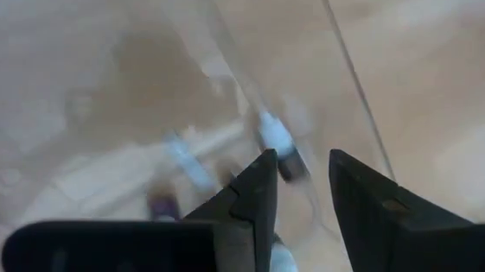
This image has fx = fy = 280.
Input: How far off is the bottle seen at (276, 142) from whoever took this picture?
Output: 16.7 centimeters
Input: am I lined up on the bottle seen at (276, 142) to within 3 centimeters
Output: yes
